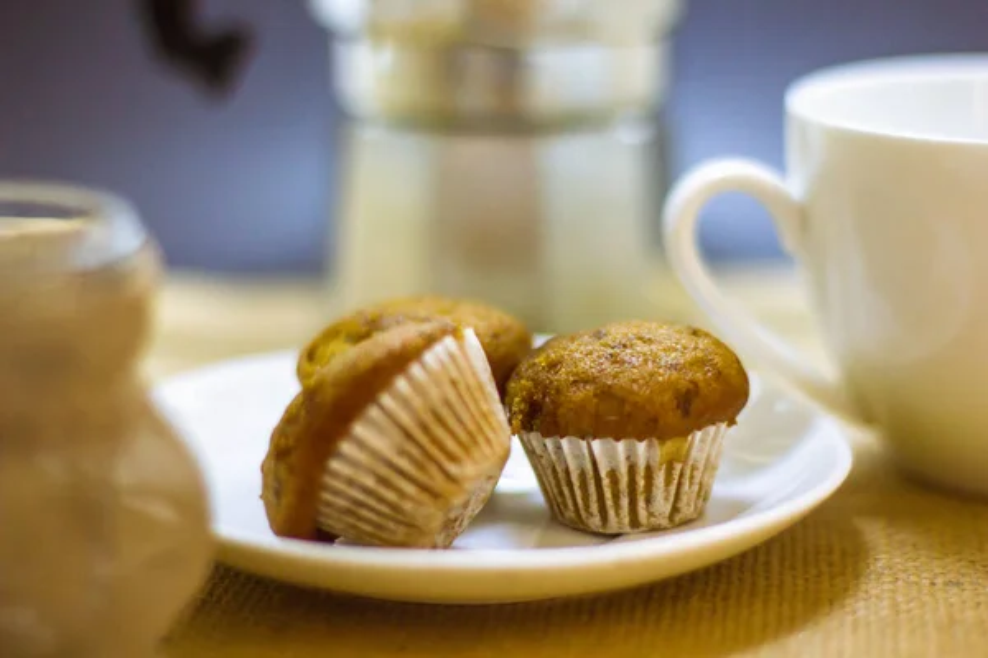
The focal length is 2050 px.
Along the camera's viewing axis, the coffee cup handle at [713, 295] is 49.0cm out.
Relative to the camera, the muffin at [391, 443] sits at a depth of 38.6cm.
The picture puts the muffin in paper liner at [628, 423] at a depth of 41.0cm.
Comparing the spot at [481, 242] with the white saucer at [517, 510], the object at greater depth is the spot at [481, 242].
